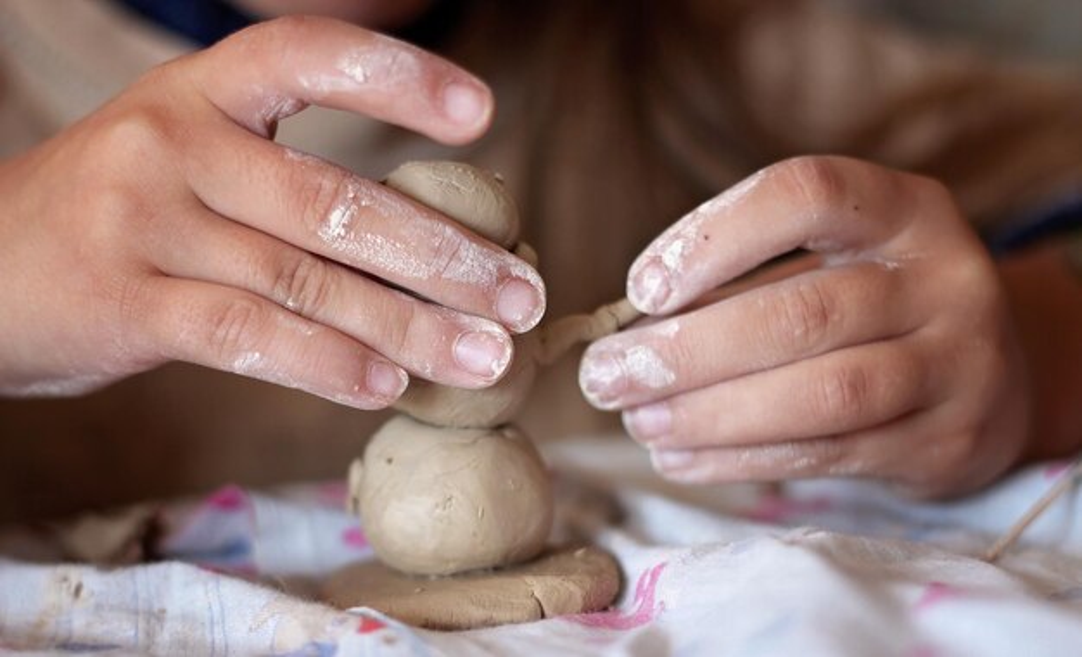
how far is it the point at column 443, row 284 to the clay base @ column 484, row 590
Use cm. Round it. Answer: ~6 centimeters
Quick check: how far is the point at column 799, row 291 from the point at column 825, row 329? Use cm. Round it. Answer: ~1 centimeter
At what distance from the camera does the clay base appear? Use cm. Round it. Answer: ~32 centimeters
Estimate the distance from the camera to the point at column 825, row 329. Use cm. Round it. Answer: ~35 centimeters
